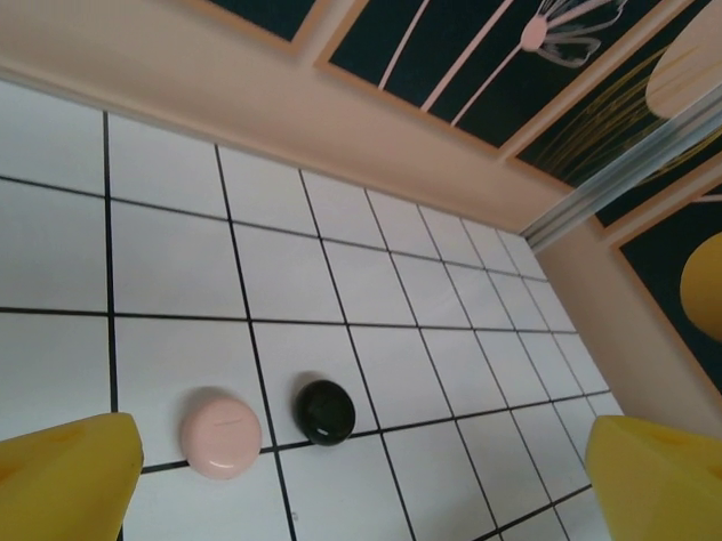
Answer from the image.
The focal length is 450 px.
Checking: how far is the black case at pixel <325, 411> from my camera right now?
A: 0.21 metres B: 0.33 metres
B
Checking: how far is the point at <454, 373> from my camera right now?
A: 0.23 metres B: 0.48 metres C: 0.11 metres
B
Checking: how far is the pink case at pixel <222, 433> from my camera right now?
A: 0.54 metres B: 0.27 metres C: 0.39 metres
B
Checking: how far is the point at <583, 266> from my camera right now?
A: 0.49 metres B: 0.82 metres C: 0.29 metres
B
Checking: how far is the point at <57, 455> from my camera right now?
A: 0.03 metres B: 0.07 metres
B
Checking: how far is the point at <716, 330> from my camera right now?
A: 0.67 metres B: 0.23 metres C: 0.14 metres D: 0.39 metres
A
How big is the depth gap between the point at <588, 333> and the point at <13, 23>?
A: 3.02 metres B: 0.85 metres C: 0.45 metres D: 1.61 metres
C
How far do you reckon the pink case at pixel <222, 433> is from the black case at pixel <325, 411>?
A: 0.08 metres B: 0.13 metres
A
